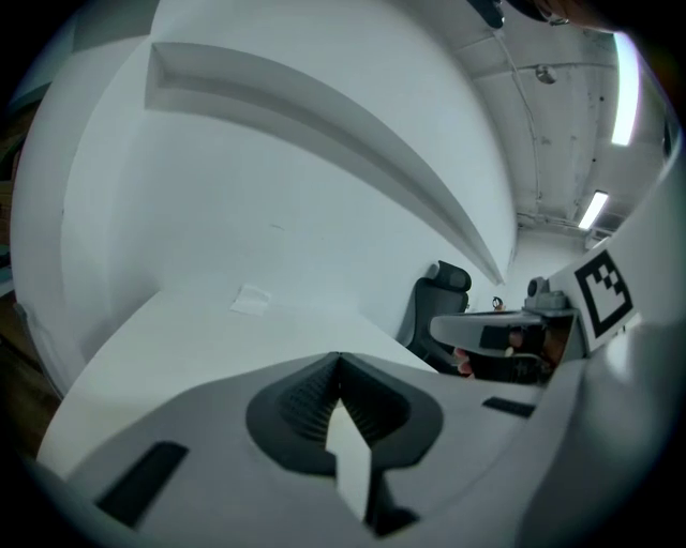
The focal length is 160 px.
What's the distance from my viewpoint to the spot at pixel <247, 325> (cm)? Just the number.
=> 39.2
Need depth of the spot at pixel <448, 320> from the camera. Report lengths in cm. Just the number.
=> 12.9
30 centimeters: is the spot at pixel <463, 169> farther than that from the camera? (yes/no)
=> Yes.
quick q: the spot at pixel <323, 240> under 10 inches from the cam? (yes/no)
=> No.
